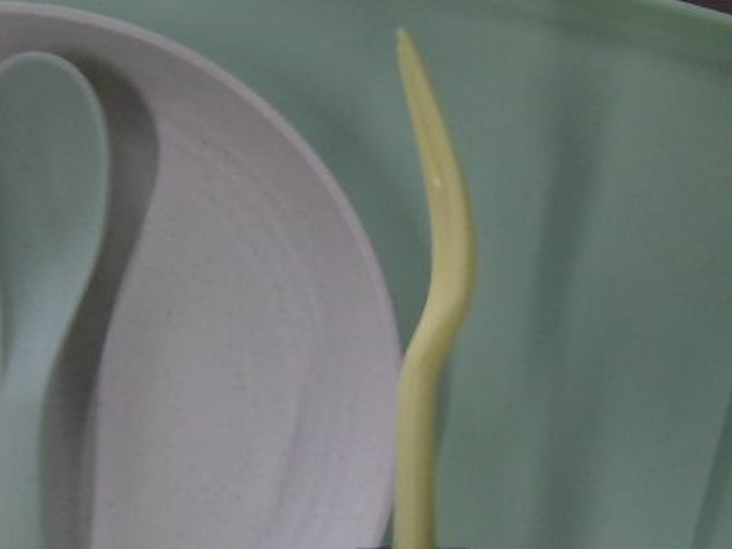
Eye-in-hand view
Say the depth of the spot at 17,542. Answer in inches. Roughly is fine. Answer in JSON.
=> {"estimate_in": 8}
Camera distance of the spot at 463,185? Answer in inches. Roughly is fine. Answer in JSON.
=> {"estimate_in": 7}
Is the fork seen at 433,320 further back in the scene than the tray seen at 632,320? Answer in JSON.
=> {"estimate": false}
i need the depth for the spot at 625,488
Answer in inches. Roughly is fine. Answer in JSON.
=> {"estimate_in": 9}
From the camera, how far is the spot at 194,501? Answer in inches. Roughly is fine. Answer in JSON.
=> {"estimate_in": 9}
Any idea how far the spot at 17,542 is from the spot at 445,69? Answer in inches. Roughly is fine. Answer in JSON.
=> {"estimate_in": 7}
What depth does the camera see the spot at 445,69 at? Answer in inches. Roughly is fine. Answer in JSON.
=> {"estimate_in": 9}
